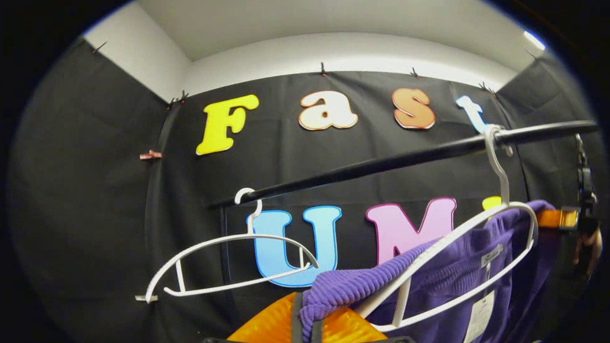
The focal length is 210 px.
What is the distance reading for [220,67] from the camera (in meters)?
1.43

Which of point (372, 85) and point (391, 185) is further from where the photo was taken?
point (372, 85)

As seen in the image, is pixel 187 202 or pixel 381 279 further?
pixel 187 202

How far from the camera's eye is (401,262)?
118 mm

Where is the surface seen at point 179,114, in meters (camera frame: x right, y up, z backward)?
(-0.676, 0.373, -0.915)

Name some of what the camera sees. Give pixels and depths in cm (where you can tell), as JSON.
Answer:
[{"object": "garment", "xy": [459, 282]}, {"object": "black rail", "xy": [383, 163], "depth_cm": 20.5}]

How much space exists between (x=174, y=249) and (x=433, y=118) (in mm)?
1254

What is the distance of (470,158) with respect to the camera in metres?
0.63

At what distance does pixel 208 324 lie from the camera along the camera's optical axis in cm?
51.2

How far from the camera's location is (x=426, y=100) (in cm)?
77.2

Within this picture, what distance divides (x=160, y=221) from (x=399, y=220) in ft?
3.04

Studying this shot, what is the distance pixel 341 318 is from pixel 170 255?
2.734ft

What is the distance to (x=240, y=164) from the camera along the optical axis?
73.9 centimetres

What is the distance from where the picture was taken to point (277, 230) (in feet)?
2.03

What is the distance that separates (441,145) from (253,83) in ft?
3.18

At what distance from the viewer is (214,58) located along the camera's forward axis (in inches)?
60.01

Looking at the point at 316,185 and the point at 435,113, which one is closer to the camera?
the point at 316,185

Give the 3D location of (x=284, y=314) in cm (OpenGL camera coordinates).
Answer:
(-1.2, -9.1, -8.7)
